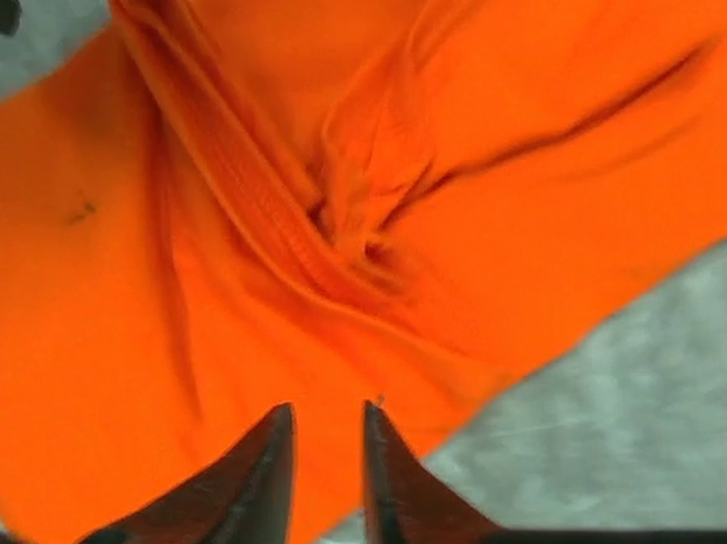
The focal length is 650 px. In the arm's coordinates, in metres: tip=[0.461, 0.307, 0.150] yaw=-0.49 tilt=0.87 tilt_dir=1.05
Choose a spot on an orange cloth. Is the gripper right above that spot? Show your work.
Orange cloth: at (338, 178)
Spot straight below the gripper: (326, 384)
Gap right in the image ≈ 0.004 m
Gap up in the image ≈ 0.080 m
Image right, in the arm's axes = (cos(yaw), sin(yaw)) = (cos(-0.49), sin(-0.49)) = (0.882, -0.471)
Image up, in the arm's axes = (-sin(yaw), cos(yaw)) = (0.471, 0.882)
Move = gap right × image right + gap up × image up = 0.004 × (0.882, -0.471) + 0.080 × (0.471, 0.882) = (0.041, 0.069) m
Goal = tip + move = (0.461, 0.307) + (0.041, 0.069) = (0.502, 0.376) m
Length of the move = √(0.041² + 0.069²) = 0.080 m
Lined up (within 0.02 m)? 0.080 ≥ 0.02, so no
